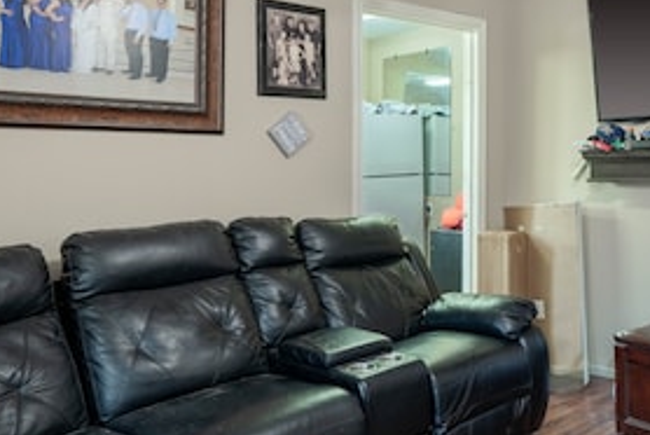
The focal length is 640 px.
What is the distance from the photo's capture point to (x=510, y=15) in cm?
400

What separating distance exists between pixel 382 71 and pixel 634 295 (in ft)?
12.1

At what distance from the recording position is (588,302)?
361cm

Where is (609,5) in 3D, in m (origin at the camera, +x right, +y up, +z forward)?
(1.55, 1.16, 3.17)

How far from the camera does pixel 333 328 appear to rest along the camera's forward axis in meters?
2.78

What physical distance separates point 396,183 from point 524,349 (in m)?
2.35

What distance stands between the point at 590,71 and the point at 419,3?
1.09 metres

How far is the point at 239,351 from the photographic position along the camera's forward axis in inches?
102

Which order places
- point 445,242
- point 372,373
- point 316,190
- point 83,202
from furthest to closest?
point 445,242 > point 316,190 > point 83,202 > point 372,373

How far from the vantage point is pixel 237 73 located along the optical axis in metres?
3.05

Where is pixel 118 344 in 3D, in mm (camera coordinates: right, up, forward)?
(-669, -423, 2398)

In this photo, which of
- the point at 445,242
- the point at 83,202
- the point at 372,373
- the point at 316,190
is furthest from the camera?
the point at 445,242

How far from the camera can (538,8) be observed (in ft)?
12.5

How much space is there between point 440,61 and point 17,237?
4.11 m

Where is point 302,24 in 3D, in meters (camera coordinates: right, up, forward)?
(-0.09, 0.96, 3.18)

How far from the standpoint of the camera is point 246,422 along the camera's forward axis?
6.88 feet

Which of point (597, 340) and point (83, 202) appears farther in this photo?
point (597, 340)

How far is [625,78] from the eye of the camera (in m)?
3.17

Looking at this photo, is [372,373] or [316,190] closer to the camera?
[372,373]

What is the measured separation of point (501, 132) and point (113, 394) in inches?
109

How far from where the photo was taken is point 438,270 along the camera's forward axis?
5015 mm

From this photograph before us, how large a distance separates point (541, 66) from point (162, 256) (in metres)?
2.56

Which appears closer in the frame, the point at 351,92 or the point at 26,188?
the point at 26,188
